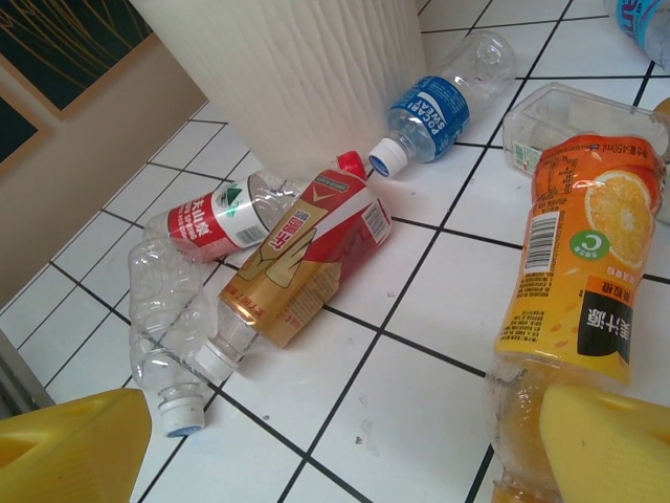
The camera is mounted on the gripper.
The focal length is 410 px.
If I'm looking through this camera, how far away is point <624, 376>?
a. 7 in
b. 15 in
a

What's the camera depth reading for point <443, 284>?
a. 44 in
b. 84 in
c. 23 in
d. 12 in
d

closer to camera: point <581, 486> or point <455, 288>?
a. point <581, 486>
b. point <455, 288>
a

